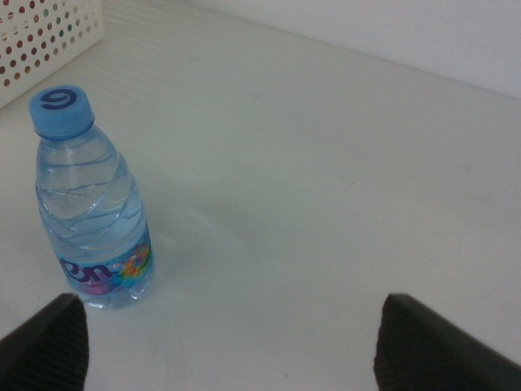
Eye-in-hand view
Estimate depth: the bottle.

28.8 cm

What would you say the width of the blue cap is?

3.1 cm

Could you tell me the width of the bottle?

6.1 cm

